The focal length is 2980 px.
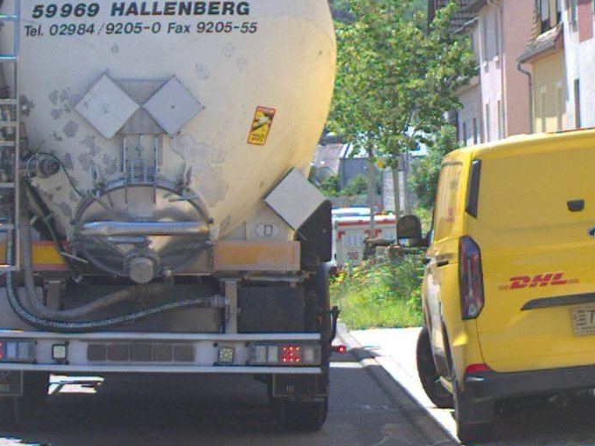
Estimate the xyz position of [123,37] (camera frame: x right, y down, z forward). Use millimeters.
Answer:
(-1074, -1133, 18317)

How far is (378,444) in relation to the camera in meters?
20.1

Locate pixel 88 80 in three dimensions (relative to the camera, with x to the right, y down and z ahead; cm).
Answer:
(-129, -88, 1841)

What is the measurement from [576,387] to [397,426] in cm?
320

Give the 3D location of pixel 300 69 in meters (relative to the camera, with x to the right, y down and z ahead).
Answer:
(0.02, -0.95, 18.58)

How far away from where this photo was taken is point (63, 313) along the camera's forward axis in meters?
18.5

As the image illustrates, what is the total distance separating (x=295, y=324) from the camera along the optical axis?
1861 centimetres

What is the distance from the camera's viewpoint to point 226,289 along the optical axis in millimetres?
19054

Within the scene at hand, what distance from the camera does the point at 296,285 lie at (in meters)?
18.9

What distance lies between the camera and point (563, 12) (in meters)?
77.6

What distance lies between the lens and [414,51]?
39.6 metres

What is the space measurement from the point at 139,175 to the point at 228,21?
1.08 m

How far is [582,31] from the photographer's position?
71256mm

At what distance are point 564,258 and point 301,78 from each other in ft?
6.48

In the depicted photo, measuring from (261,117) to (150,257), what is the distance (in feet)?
3.72

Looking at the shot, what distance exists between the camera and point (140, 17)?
18330mm

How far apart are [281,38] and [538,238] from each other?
2013 millimetres
